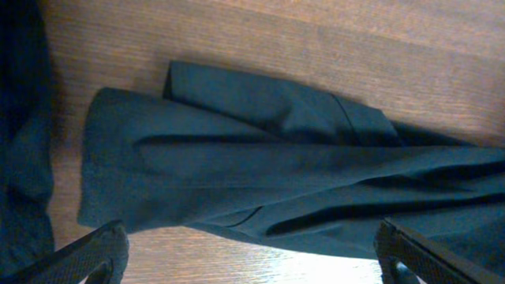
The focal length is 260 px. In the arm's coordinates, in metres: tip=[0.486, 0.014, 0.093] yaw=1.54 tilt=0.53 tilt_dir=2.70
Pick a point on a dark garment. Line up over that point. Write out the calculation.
Dark garment: at (253, 160)
Going straight down, the gripper lands at: (224, 196)
Error right in the image ≈ 0.019 m
Error up in the image ≈ 0.024 m
Image right, in the arm's axes = (cos(yaw), sin(yaw)) = (cos(1.54), sin(1.54)) = (0.031, 1.000)
Image up, in the arm's axes = (-sin(yaw), cos(yaw)) = (-1.000, 0.031)
Move = error right × image right + error up × image up = 0.019 × (0.031, 1.000) + 0.024 × (-1.000, 0.031) = (-0.023, 0.020) m
Goal = tip + move = (0.486, 0.014) + (-0.023, 0.020) = (0.463, 0.034) m
Distance to move = √((-0.023)² + 0.020²) = 0.030 m
Lined up to begin with (within 0.02 m)? 0.030 ≥ 0.02, so no
